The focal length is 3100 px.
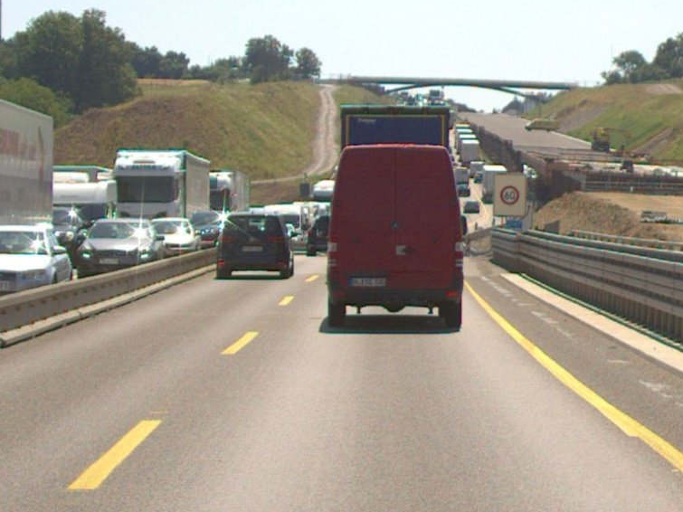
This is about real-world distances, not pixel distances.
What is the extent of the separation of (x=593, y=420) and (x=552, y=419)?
359 millimetres

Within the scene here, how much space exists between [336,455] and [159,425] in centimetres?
312

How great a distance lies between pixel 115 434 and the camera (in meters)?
22.2

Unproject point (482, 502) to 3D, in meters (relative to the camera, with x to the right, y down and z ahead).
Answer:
(0.78, 1.36, 17.14)

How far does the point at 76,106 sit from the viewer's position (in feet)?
245

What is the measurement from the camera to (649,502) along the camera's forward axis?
17188mm

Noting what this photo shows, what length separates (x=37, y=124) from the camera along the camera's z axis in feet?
221

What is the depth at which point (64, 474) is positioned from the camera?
18.7 metres

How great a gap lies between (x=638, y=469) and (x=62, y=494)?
4.08m

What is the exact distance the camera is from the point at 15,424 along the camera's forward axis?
23.3 m

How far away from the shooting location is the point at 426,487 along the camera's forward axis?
1806cm

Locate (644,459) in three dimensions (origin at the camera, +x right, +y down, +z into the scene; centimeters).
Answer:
(200, 133, 2037)

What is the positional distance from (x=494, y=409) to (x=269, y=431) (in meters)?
3.73

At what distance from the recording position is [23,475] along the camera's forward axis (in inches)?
736

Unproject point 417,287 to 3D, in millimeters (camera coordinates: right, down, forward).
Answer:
(1066, 438, 43479)

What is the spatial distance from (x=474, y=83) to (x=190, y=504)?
56108 millimetres

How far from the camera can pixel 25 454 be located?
2022 centimetres
